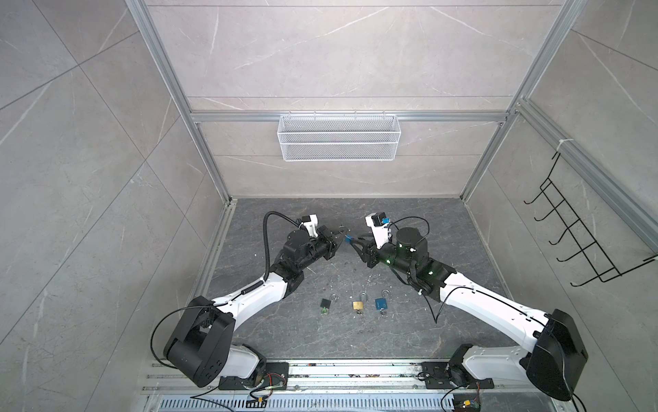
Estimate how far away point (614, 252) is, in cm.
61.1
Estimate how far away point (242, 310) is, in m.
0.481
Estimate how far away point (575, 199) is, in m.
0.712
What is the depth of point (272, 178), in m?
1.166
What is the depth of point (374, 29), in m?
0.739
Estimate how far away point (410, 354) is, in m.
0.792
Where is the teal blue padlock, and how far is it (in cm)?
(381, 302), 88.7 cm
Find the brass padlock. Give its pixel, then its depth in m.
(358, 304), 0.896 m
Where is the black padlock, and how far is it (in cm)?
(325, 304), 88.3 cm
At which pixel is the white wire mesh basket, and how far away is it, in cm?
(298, 142), 95.6 cm
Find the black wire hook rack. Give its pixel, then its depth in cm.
(605, 270), 59.2 cm
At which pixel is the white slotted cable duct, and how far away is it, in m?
(164, 403), 0.711 m
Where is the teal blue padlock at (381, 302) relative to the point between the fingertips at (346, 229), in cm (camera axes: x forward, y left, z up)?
9.3, -12.7, -26.4
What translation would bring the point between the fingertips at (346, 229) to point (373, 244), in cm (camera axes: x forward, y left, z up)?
-10.9, -6.7, -3.8
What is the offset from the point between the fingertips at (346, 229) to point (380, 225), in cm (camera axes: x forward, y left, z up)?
-14.7, -8.1, 1.6
